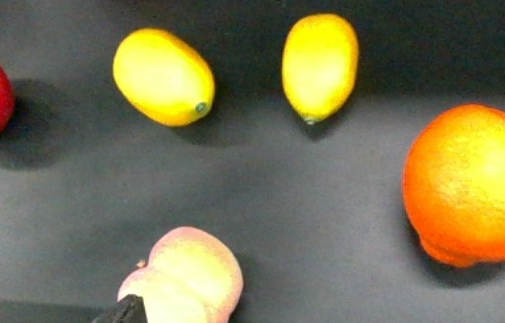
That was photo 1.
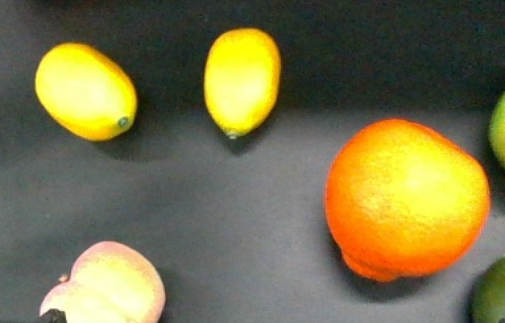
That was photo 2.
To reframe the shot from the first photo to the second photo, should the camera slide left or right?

Right

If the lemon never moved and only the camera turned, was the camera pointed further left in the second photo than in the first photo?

No

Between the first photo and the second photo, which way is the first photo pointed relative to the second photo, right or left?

Left

